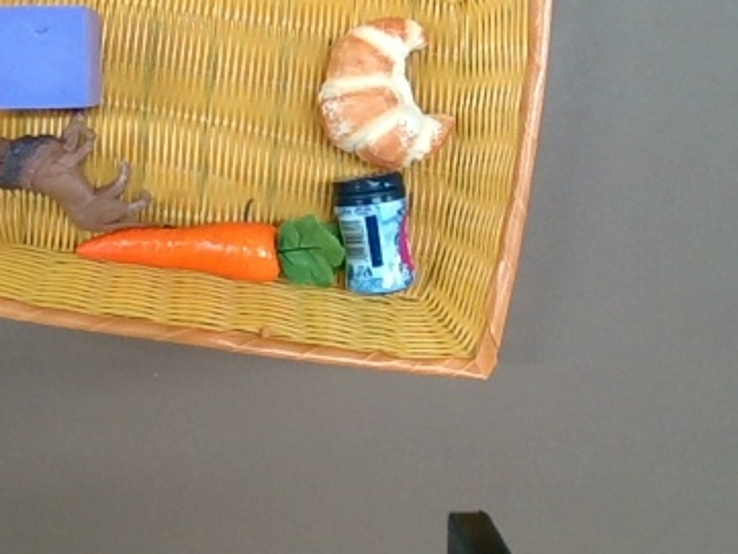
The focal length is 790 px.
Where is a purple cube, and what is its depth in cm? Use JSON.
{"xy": [45, 50], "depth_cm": 48.3}
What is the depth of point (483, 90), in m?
0.526
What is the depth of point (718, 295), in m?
0.571
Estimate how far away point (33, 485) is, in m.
0.593
